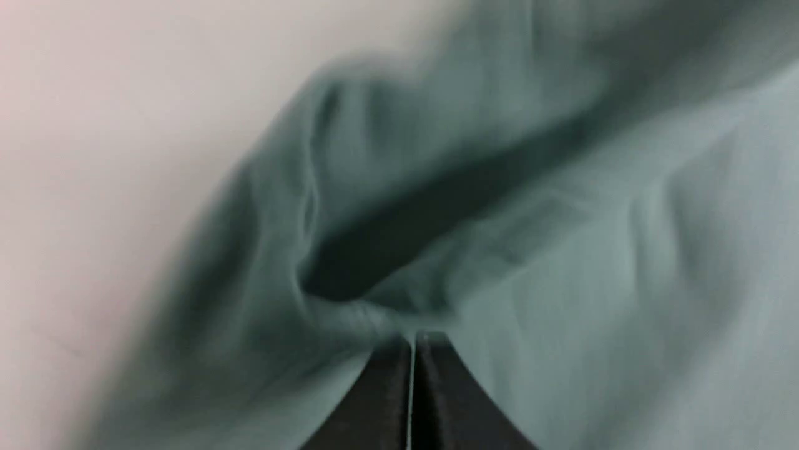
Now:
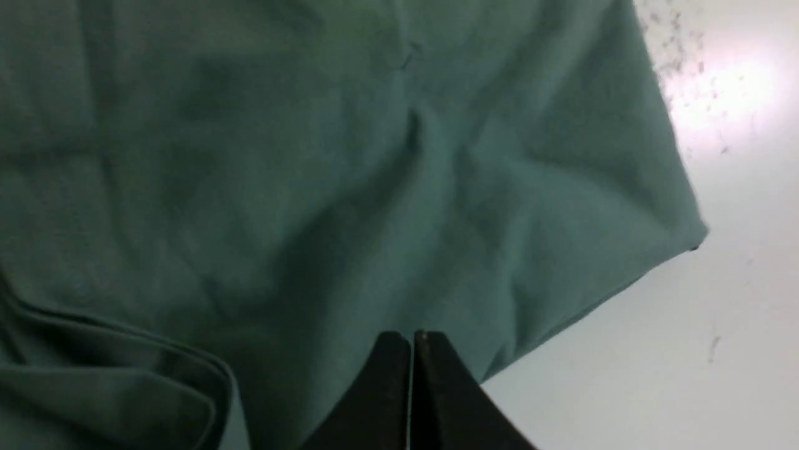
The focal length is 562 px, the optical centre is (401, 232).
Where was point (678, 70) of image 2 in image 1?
out of view
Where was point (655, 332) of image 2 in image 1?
out of view
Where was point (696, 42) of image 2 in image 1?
out of view
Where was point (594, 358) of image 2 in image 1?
out of view
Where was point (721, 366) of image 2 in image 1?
out of view
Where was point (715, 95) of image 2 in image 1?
out of view
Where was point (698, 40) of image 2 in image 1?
out of view
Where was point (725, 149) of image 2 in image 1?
out of view
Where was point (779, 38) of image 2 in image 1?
out of view
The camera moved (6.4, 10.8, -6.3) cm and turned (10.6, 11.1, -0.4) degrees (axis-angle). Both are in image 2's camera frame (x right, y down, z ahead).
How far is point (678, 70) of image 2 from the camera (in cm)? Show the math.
In image 1: out of view, so can't triangulate
Depth by eye ≈ 33.7 cm
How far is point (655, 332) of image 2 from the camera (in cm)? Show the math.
In image 1: out of view, so can't triangulate
Depth by eye ≈ 30.8 cm
